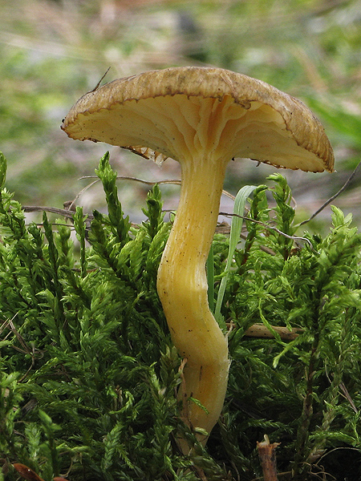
What's the camera depth reading for the spot at pixel (231, 298)?
a) 5.6 inches
b) 3.3 inches
Answer: a
How far back from the lens is the mushroom stem at (193, 295)?
a) 4.9 inches
b) 2.5 inches
Answer: a
Camera-to-green grass blade at (233, 241) range?
a) 5.2 inches
b) 1.3 inches
c) 2.1 inches
d) 3.3 inches
Answer: a
Of the spot at pixel (238, 299) and the spot at pixel (230, 78), which lies nearer to the camera?
a) the spot at pixel (230, 78)
b) the spot at pixel (238, 299)
Answer: a
please estimate depth for the mushroom
a) 0.7 inches
b) 2.6 inches
c) 1.3 inches
d) 5.1 inches
Answer: d
Depth to the spot at pixel (221, 141), please.
a) 3.1 inches
b) 8.4 inches
c) 5.1 inches
d) 13.8 inches
Answer: c
Based on this photo, what's the distance between the mushroom at (203, 157) and the green grass blade at (233, 241)? In inches, please.
Answer: 0.7 inches
